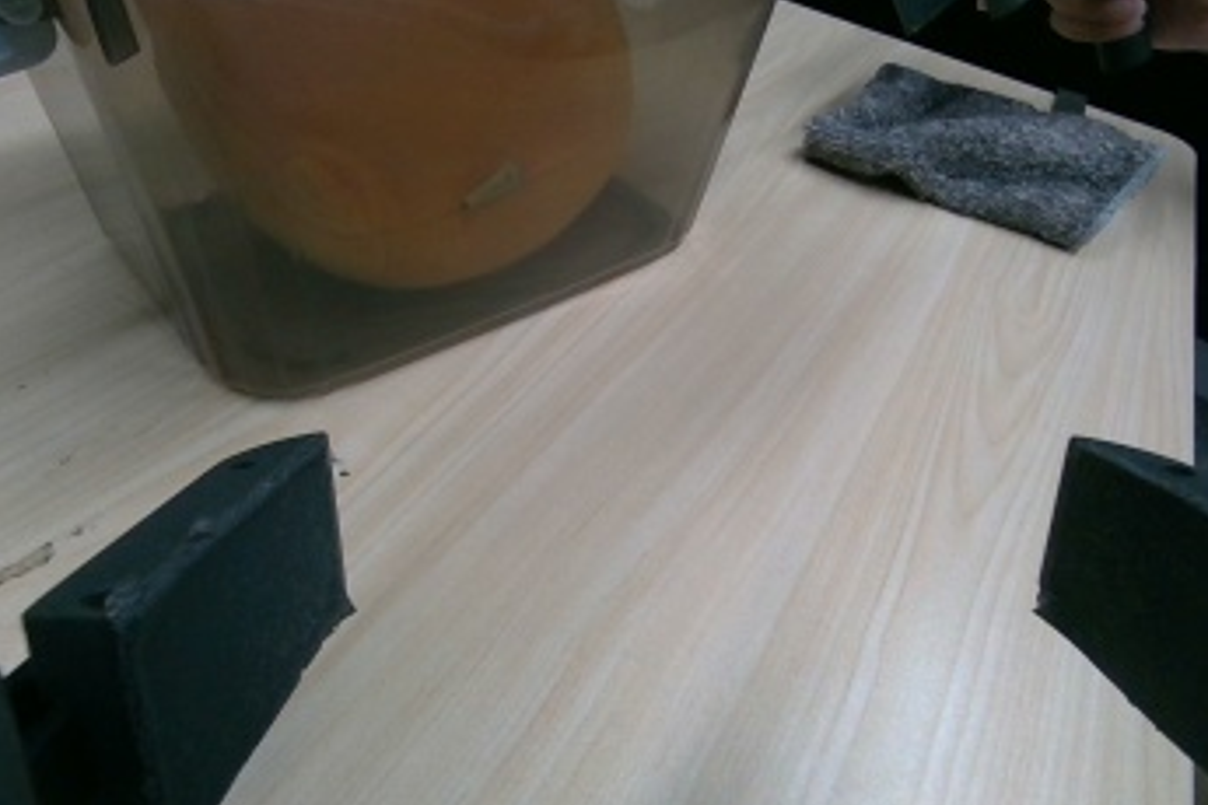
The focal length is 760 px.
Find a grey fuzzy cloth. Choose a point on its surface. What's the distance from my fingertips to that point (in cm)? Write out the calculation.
Where the fingertips would meet: at (687, 463), depth: about 11.4 cm
Grey fuzzy cloth: at (982, 152), depth: about 37.8 cm
Forward = object depth - fingertip depth = 37.8 - 11.4 = 26.4 cm
Right of the fingertips: about 17.0 cm
Down from the fingertips: about -13.8 cm
Straight-line distance = sqrt(forward^2 + right^2 + down^2) = sqrt(26.4^2 + 17.0^2 + (-13.8)^2) = 34.3 cm
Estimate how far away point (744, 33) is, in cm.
25.4
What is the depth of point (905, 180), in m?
0.38
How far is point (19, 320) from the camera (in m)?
0.24
